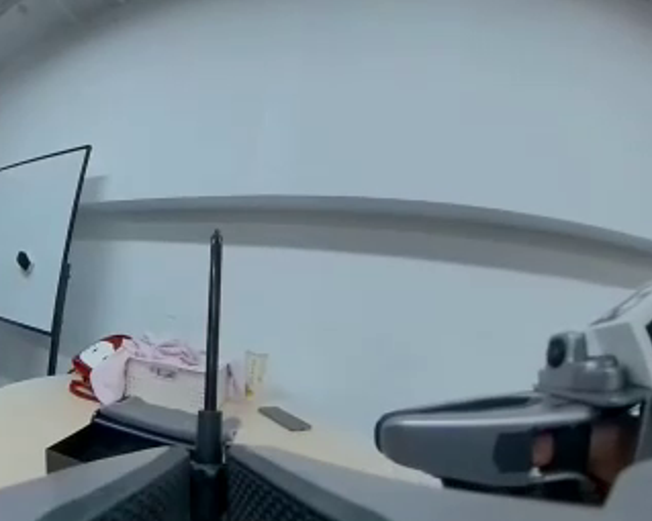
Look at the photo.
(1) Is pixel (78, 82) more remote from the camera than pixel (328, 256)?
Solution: yes
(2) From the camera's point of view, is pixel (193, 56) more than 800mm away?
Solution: yes
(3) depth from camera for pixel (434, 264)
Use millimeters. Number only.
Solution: 1153
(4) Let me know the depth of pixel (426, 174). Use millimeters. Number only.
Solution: 1083
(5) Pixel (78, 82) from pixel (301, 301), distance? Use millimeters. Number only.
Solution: 1881
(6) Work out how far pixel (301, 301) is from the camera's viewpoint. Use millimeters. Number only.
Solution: 1146
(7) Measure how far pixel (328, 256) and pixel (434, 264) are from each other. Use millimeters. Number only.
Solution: 376
